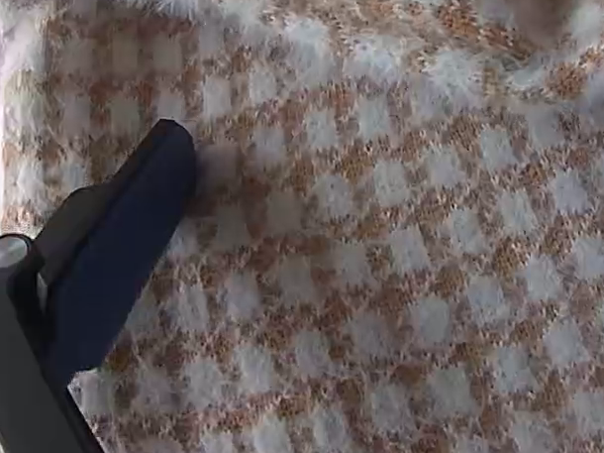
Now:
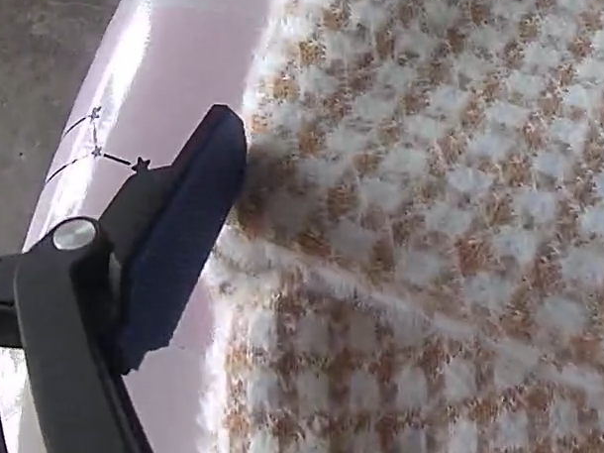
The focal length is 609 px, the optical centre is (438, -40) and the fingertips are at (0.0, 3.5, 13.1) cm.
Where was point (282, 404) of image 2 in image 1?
[45, 125]
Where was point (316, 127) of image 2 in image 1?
out of view
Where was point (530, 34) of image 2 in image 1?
out of view
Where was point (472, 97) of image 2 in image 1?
out of view
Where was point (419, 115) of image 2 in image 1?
out of view
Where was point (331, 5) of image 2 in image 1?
out of view
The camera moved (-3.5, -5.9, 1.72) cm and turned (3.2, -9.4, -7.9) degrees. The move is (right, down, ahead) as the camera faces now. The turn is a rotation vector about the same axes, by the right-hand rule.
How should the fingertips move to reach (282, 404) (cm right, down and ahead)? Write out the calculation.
Same point in image 1: (45, 125)
Lens distortion: too large to triangulate
Depth ≈ 9.4 cm
Right of the camera ≈ -3.1 cm
Down from the camera ≈ 8.8 cm
From the fingertips = (right, down, depth) - fingertips = (-3.1, 8.8, 9.4) - (0.0, 3.5, 13.1) = (-3.1, 5.3, -3.7) cm
Would closing now pinch that exact spot? no
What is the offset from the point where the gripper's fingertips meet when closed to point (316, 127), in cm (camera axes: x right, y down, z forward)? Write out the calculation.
Same point in image 1: out of view, so can't triangulate
Depth ≈ 11.8 cm
Right of the camera ≈ -2.5 cm
Down from the camera ≈ 3.4 cm
From the fingertips = (right, down, depth) - fingertips = (-2.5, 3.4, 11.8) - (0.0, 3.5, 13.1) = (-2.5, -0.1, -1.3) cm
Would closing now pinch that exact spot? maybe
